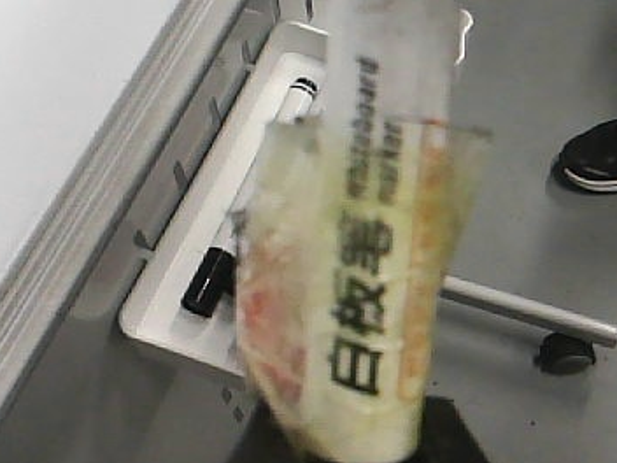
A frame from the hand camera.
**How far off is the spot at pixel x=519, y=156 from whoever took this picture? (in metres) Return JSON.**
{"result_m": 1.233}

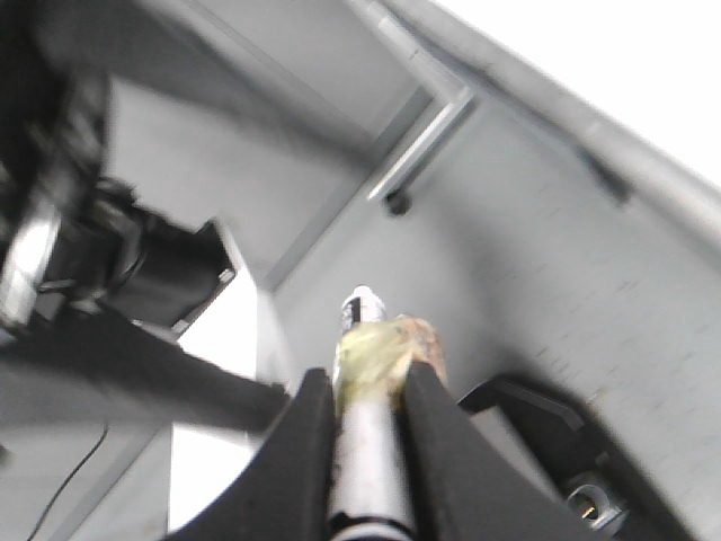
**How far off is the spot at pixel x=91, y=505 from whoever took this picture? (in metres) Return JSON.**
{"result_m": 1.736}

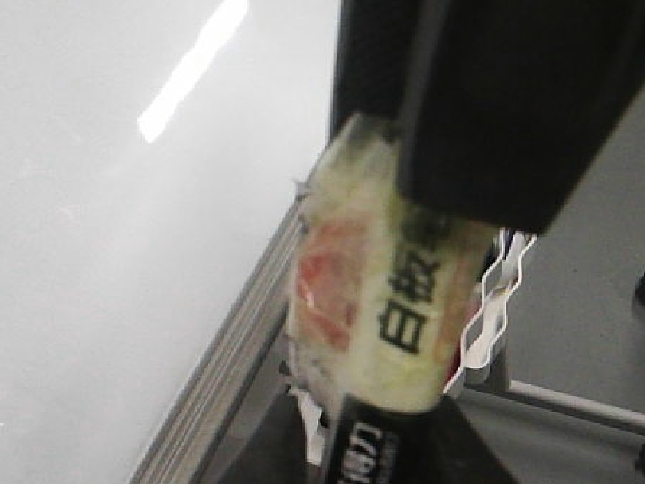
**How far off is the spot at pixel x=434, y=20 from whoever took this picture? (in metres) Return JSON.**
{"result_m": 0.074}

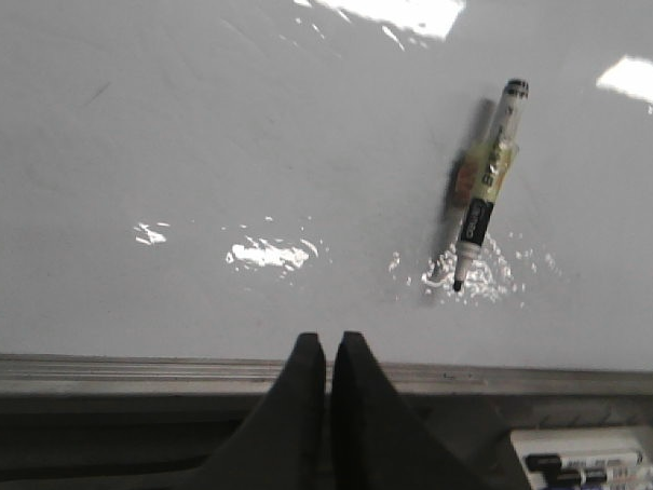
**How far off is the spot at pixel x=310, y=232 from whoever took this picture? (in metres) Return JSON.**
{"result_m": 0.299}

